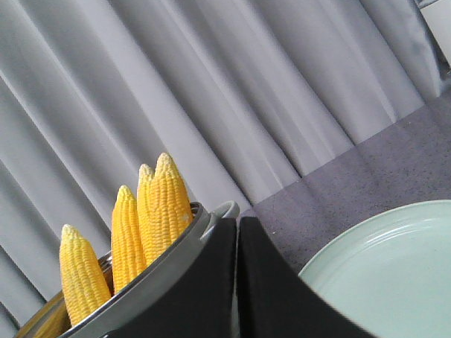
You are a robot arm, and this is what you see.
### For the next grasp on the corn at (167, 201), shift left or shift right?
Left

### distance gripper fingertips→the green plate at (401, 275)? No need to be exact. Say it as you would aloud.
Twenty-five centimetres

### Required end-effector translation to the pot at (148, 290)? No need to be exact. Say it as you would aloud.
Left: seven centimetres; down: fourteen centimetres; forward: fourteen centimetres

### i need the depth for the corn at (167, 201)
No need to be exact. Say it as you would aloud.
Thirty-nine centimetres

